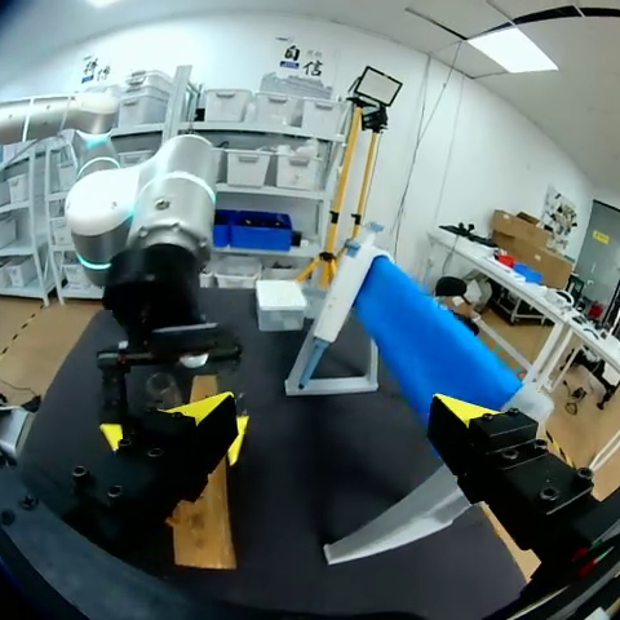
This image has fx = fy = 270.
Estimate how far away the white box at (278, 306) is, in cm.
57.9
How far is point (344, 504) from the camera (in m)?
0.273
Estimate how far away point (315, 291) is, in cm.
73.1
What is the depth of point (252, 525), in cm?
22.5
